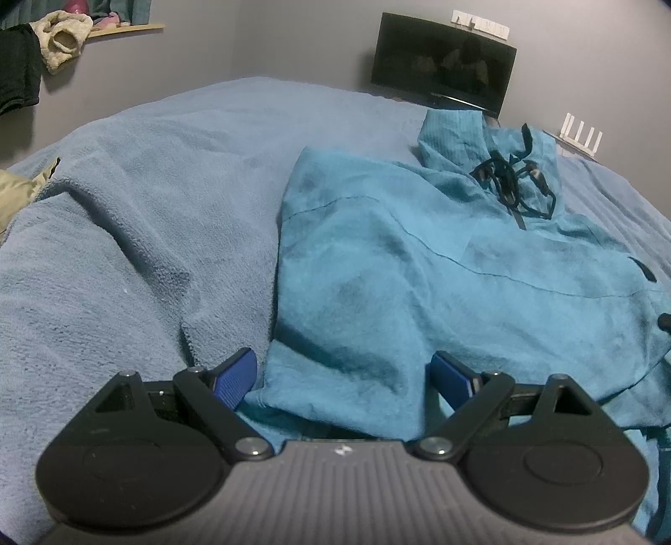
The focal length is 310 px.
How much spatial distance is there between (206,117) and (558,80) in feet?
6.315

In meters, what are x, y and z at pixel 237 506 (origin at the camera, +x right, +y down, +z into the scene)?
(-0.018, 0.040, 0.042)

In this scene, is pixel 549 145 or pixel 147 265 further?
pixel 549 145

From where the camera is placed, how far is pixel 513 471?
0.149 ft

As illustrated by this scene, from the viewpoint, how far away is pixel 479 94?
4.528 ft

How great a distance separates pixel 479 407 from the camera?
0.236 ft

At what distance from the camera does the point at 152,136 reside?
0.319 meters

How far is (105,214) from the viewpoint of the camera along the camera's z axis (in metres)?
0.199

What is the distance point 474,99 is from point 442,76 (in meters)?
0.221

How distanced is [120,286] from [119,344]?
0.160ft

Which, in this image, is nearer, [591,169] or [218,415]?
[218,415]

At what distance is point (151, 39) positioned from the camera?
3.699 feet

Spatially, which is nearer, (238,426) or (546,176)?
(238,426)

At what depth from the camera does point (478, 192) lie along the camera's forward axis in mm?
366

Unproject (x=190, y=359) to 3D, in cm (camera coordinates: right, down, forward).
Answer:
(-9.6, 5.4, 18.0)

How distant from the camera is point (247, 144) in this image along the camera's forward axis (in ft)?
1.343

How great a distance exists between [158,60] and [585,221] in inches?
81.31

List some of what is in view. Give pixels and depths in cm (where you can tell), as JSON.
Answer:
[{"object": "dark screen", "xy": [443, 63], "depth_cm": 132.8}, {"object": "pale blue fleecy blanket", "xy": [139, 210], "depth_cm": 22.7}, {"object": "white router", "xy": [578, 144], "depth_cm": 135.6}, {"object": "teal jacket", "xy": [420, 273]}]
